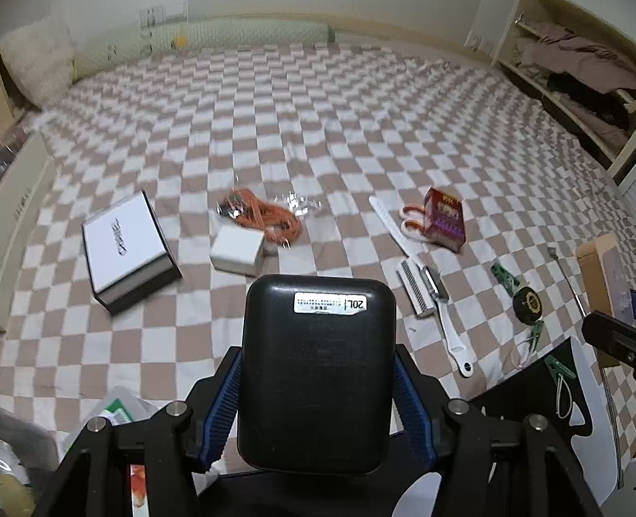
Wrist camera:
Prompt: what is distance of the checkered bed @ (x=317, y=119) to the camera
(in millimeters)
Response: 492

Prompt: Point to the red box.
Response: (x=446, y=218)

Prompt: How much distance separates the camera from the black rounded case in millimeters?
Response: 96

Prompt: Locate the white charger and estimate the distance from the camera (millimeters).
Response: (x=237, y=256), 288 mm

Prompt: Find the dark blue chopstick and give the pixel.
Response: Not found.

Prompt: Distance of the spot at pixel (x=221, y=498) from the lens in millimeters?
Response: 167

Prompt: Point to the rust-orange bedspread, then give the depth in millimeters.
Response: No rust-orange bedspread in view.

